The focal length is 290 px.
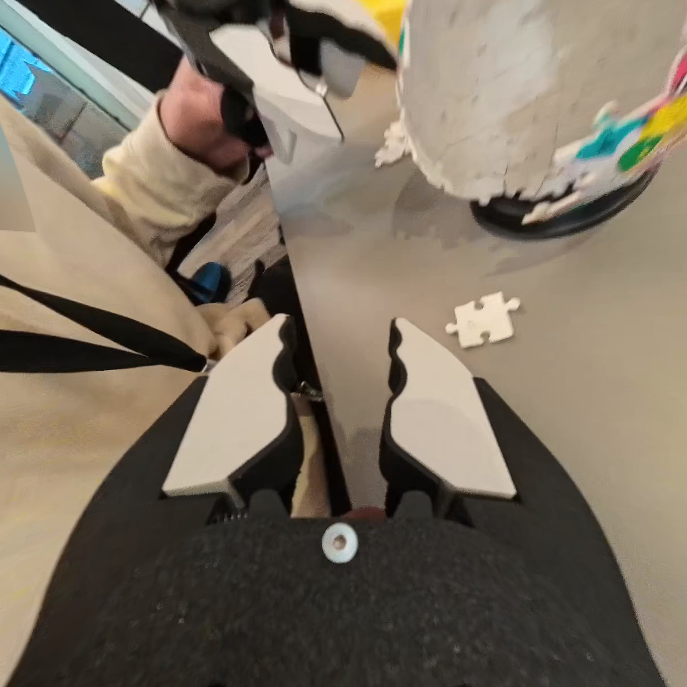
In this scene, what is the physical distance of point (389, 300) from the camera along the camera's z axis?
21.1 centimetres

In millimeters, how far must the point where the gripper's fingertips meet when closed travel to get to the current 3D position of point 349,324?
81

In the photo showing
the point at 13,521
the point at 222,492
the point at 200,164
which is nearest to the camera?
the point at 222,492

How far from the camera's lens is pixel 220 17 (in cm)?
17.6

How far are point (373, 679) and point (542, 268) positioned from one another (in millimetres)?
186

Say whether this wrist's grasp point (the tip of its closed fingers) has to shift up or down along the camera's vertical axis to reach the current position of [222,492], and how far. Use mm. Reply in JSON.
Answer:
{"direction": "down", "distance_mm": 42}

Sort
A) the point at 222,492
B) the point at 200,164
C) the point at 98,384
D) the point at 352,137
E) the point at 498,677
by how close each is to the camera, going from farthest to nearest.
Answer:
the point at 352,137 → the point at 200,164 → the point at 98,384 → the point at 222,492 → the point at 498,677

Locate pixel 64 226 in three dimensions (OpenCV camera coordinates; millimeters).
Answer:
(-199, -84, 206)

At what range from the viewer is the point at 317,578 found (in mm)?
45

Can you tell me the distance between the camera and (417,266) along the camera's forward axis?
0.21 m

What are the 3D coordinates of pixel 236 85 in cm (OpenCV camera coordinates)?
(-6.4, -15.3, 17.1)

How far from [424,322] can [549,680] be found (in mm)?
166

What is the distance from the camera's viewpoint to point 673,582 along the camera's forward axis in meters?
0.10

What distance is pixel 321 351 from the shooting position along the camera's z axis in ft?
0.75

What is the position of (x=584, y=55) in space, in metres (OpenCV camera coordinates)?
(0.120, -0.144, 0.144)

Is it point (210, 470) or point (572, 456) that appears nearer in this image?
point (210, 470)

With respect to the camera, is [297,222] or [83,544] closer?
[83,544]

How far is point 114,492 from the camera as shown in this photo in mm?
60

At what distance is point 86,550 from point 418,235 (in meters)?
0.23

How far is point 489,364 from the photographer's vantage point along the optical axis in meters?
0.16

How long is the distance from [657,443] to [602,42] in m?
0.19

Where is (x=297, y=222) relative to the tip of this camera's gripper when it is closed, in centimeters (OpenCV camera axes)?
(-4.9, -11.9, 16.7)

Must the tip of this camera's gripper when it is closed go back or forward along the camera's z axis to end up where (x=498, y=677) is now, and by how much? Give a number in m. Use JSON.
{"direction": "back", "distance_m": 0.106}

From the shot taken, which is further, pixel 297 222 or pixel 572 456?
pixel 297 222

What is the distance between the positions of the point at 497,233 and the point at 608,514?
0.15 meters

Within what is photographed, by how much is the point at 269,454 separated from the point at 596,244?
18.9 cm

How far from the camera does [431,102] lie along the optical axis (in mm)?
152
